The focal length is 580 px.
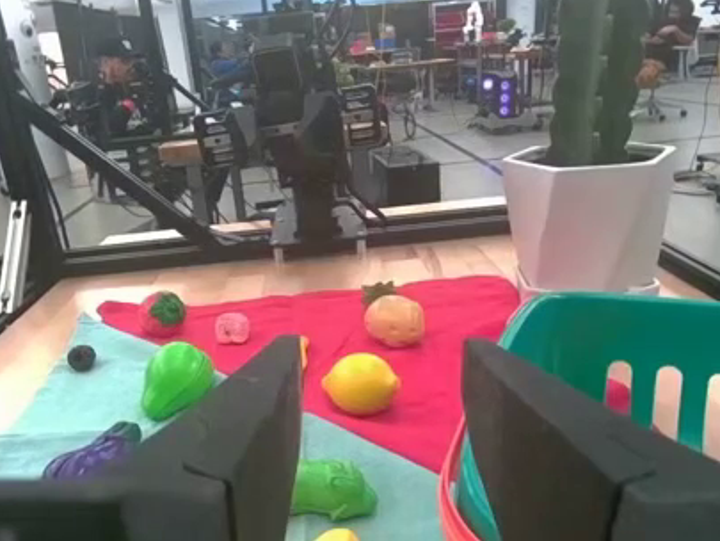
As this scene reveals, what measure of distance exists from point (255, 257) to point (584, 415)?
0.72m

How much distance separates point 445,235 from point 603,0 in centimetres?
36.2

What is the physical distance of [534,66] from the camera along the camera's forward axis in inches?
178.57

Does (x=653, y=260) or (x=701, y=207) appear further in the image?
(x=701, y=207)

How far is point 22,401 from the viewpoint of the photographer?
0.47m

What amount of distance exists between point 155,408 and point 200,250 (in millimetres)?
387

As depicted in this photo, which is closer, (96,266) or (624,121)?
(624,121)

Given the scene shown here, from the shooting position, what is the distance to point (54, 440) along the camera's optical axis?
15.94 inches

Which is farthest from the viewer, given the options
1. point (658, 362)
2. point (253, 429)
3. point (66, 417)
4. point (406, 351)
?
point (406, 351)

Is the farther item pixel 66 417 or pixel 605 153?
pixel 605 153

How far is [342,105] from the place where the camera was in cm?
59.5

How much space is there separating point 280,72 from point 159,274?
32.7 cm

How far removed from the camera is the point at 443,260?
70.4cm

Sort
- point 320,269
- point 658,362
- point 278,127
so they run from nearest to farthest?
1. point 658,362
2. point 278,127
3. point 320,269

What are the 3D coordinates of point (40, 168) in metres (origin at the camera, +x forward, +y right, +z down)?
(0.728, -0.414, -0.132)

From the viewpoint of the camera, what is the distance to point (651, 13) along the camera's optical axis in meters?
0.48

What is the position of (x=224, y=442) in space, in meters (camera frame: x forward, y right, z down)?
(0.066, -0.016, 0.020)

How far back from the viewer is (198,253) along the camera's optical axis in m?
0.77

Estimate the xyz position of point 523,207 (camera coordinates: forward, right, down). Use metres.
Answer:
(0.530, 0.147, -0.057)

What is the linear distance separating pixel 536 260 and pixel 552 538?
1.561 feet

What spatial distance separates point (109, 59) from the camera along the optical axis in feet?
8.18

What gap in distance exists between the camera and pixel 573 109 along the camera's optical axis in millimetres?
506

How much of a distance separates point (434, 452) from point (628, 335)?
14.3cm
